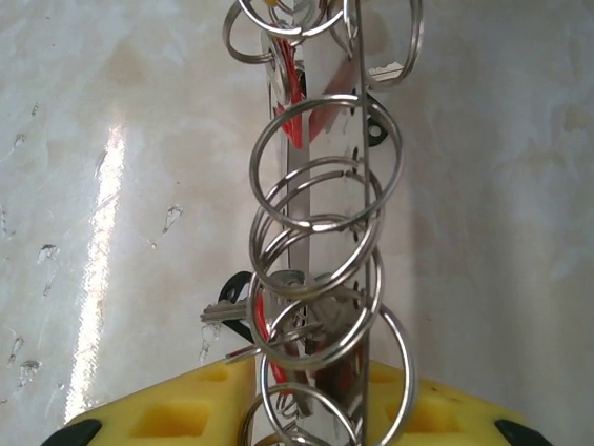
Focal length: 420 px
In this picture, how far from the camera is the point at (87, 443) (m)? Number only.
0.059
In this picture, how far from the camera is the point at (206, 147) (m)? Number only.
0.185
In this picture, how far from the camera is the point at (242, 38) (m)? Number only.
0.199
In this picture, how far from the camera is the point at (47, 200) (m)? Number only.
0.179
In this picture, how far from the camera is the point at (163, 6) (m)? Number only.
0.204
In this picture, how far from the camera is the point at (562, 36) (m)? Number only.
0.200
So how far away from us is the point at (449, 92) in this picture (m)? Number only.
0.192
